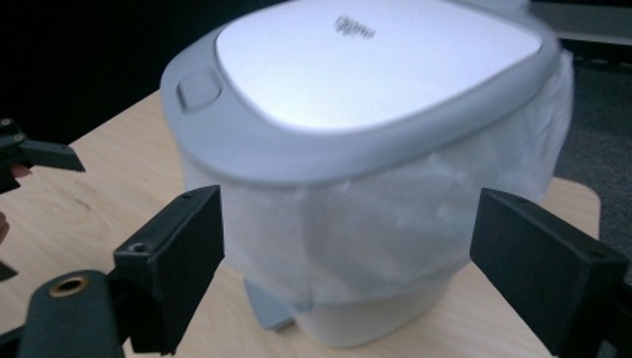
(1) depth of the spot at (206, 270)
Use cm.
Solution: I'd say 8.6 cm.
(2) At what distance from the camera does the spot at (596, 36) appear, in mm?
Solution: 1527 mm or so.
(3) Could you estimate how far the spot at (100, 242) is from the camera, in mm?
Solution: Roughly 428 mm from the viewpoint.
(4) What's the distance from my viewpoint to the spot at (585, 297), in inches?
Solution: Somewhere near 2.5 in.
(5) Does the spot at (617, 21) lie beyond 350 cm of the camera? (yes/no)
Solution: No.
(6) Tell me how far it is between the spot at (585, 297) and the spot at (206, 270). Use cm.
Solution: Roughly 8.5 cm in a straight line.
